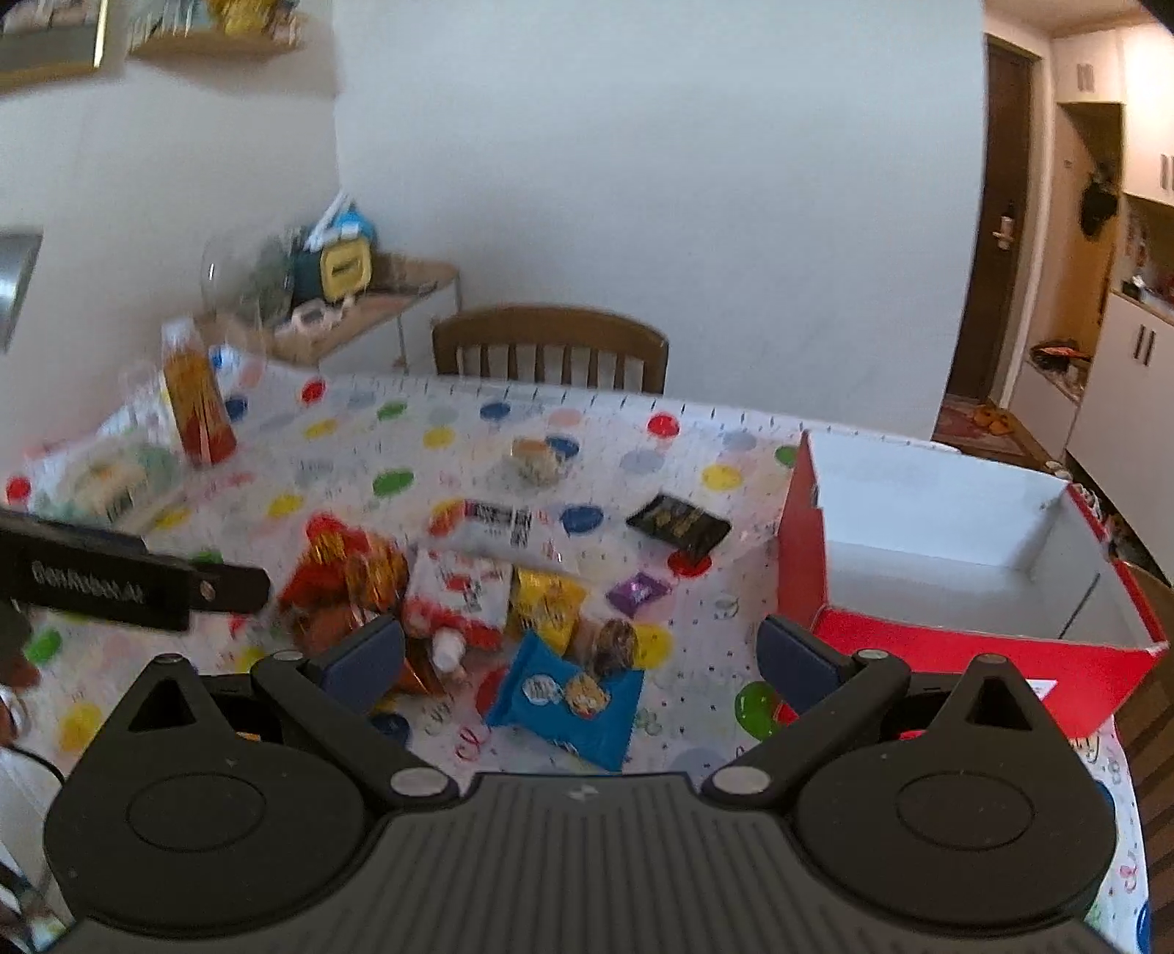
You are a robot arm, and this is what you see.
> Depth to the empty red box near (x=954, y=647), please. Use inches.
9.2 in
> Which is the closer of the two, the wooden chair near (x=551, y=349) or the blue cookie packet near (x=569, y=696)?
the blue cookie packet
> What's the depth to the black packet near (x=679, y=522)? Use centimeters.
45.2 cm
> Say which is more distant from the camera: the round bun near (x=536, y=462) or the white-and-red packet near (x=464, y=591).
the round bun
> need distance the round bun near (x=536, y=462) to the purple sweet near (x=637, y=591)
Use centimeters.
18.0 cm
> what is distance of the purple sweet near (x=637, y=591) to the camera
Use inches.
16.3 in
